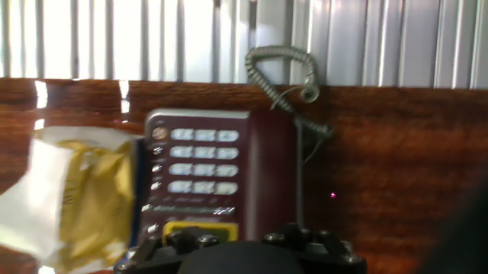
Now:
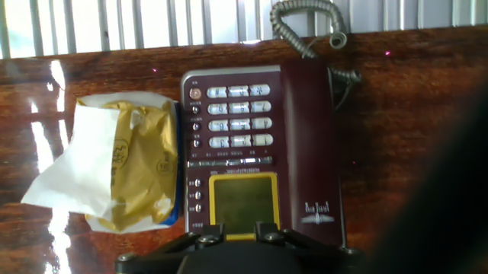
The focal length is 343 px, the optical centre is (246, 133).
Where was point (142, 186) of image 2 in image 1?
[93, 229]
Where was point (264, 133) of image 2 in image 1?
[229, 181]
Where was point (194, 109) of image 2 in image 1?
[156, 150]
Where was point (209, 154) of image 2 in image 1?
[168, 198]
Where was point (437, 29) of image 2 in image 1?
[416, 89]
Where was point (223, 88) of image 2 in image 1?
[190, 131]
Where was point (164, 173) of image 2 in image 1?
[116, 217]
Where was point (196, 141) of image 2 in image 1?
[156, 184]
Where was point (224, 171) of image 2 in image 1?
[183, 218]
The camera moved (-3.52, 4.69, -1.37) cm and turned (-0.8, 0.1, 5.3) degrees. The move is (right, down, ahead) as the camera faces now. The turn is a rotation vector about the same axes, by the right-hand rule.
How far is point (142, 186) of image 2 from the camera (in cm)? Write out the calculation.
Match in image 1: (93, 229)
Lens distortion: small
Corrected for the turn = (93, 229) rotated by (0.8, -0.1, -5.3) degrees = (102, 238)
Shift in y = 238 − 186 = 52 px
Pixels from centre = 238 − 133 = 105 px
Depth = (focal length × move down − pixels from centre × move ahead) ÷ shift = (343 × 4.69 − 105 × (-1.37)) ÷ 52 = (1608.67 − (-143.85)) ÷ 52 = 1752.52 ÷ 52 = 33.7 cm
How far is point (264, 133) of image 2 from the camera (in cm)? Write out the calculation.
Match in image 1: (229, 181)
Lens distortion: small
Corrected for the turn = (229, 181) rotated by (0.8, -0.1, -5.3) degrees = (233, 178)
Shift in y = 178 − 133 = 45 px
Pixels from centre = 178 − 133 = 45 px
Depth = (focal length × move down − pixels from centre × move ahead) ÷ shift = (343 × 4.69 − 45 × (-1.37)) ÷ 45 = (1608.67 − (-61.65)) ÷ 45 = 1670.32 ÷ 45 = 37.1 cm
